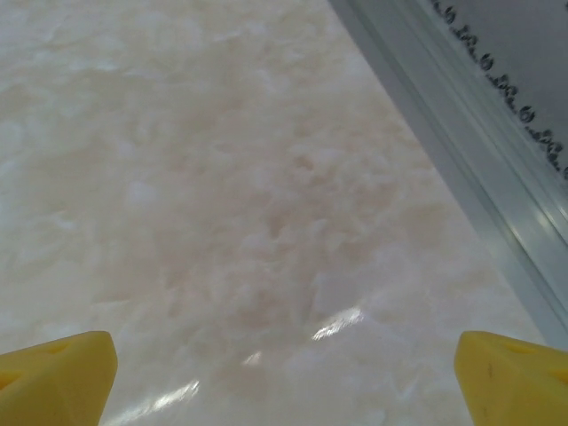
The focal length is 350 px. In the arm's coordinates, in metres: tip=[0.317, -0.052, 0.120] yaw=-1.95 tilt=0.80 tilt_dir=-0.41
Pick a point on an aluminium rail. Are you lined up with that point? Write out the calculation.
Aluminium rail: pixel (461, 169)
Where the gripper would land if lowered vertically: (279, 346)
Gap right in the picture ≈ 0.137 m
Gap up in the picture ≈ 0.123 m
Picture right, in the arm's axes = (cos(yaw), sin(yaw)) = (cos(-1.95), sin(-1.95)) = (-0.370, -0.929)
Picture up, in the arm's axes = (-sin(yaw), cos(yaw)) = (0.929, -0.370)
Move = gap right × picture right + gap up × picture up = 0.137 × (-0.370, -0.929) + 0.123 × (0.929, -0.370) = (0.064, -0.173) m
New position = tip + move = (0.317, -0.052) + (0.064, -0.173) = (0.381, -0.225) m
Length of the move = √(0.064² + (-0.173)²) = 0.184 m
Lined up (within 0.02 m)? 0.184 ≥ 0.02, so no
